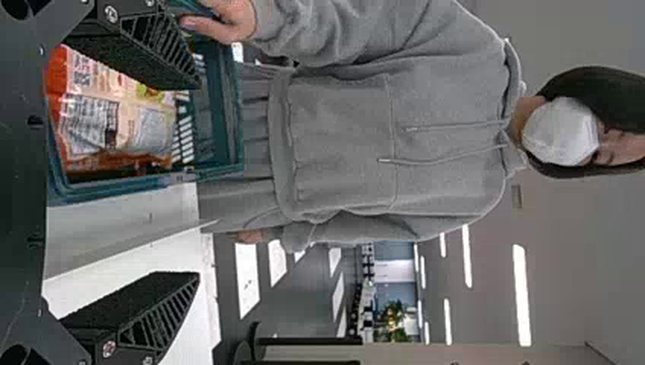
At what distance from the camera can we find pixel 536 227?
3.396m

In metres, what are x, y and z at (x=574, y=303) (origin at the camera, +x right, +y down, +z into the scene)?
(2.146, 1.048, 2.788)

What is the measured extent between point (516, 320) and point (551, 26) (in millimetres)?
3305

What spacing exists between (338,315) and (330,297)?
106.5 centimetres

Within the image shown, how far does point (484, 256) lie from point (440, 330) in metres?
4.936

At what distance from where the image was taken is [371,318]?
950.3 centimetres

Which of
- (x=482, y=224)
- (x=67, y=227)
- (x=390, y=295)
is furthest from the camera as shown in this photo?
(x=390, y=295)

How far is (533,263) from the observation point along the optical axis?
11.453 ft

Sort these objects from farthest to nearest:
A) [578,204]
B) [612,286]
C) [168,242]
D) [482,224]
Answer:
[482,224], [578,204], [612,286], [168,242]

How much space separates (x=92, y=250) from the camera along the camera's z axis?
402 mm

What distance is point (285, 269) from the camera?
365.4 centimetres

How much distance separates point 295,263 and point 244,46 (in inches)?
101.03

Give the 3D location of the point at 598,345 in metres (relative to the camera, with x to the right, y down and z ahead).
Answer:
(2.123, 1.274, 2.521)

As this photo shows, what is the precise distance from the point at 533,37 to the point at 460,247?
14.645 ft

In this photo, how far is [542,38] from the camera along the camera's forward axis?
3.072 metres

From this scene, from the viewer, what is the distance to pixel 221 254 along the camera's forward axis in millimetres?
2270

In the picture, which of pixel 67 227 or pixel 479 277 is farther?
pixel 479 277

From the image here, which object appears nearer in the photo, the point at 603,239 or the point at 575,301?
the point at 603,239

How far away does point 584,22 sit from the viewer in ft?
8.110

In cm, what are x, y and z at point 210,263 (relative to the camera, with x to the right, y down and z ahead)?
(-72.1, 53.5, 212.0)

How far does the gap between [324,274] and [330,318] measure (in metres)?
1.104

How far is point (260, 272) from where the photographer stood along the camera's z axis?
2.955 meters

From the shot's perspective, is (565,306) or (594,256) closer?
(594,256)
